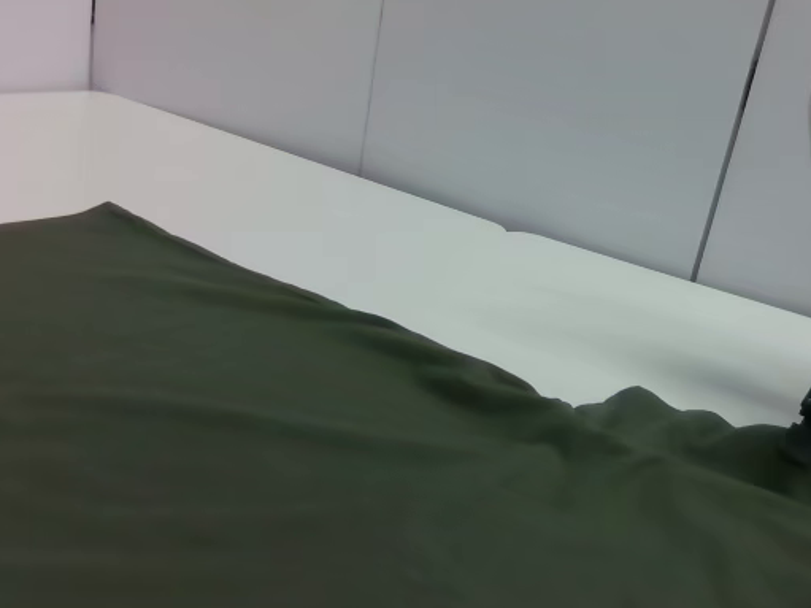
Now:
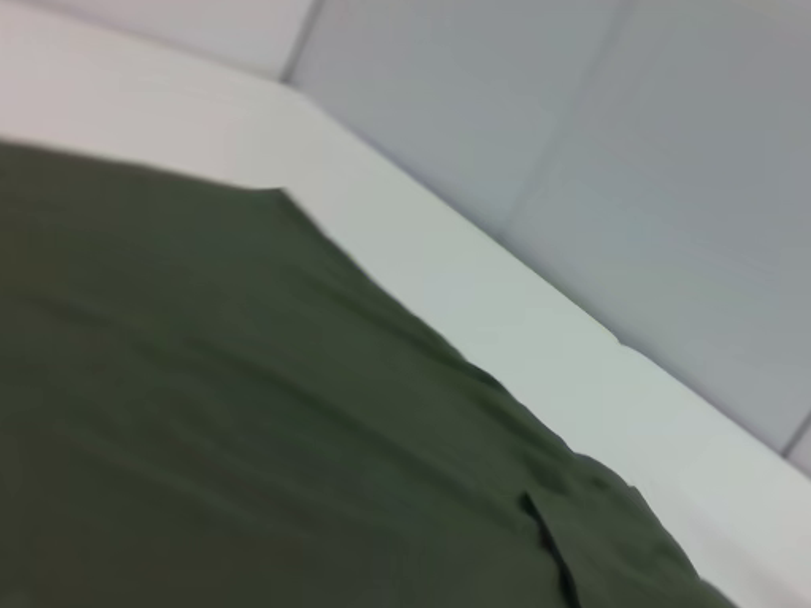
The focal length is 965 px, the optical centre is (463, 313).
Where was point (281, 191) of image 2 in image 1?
[108, 205]
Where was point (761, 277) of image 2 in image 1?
[614, 117]
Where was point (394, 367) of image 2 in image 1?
[271, 343]
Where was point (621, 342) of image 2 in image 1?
[508, 229]
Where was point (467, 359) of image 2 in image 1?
[348, 307]
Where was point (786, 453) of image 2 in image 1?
[694, 276]
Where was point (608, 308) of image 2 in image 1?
[484, 201]
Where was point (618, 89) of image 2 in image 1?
out of view
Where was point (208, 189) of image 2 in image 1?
[24, 231]
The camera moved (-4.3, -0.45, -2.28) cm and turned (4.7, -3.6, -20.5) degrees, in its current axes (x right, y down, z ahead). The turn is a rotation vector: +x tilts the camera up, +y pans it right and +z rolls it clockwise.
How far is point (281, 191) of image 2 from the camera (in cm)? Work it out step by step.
Same point in image 1: (108, 205)
Lens distortion: small
Without the rotation = (108, 205) rotated by (-4.7, 3.6, 20.5) degrees = (222, 181)
Shift in x = 222 - 281 = -59 px
Pixels from centre = 222 - 463 = -241 px
Depth = (focal length * move right - pixels from centre * move ahead) / shift = (965 * (-4.3) - (-241) * (-2.28)) / (-59) = (-4149.5 - 549.48) / (-59) = -4698.98 / (-59) = 79.6 cm
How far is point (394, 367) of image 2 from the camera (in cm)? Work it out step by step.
Same point in image 1: (271, 343)
Lens distortion: small
Without the rotation = (271, 343) rotated by (-4.7, 3.6, 20.5) degrees = (319, 362)
Shift in x = 319 - 394 = -75 px
Pixels from centre = 319 - 463 = -144 px
Depth = (focal length * move right - pixels from centre * move ahead) / shift = (965 * (-4.3) - (-144) * (-2.28)) / (-75) = (-4149.5 - 328.32) / (-75) = -4477.82 / (-75) = 59.7 cm
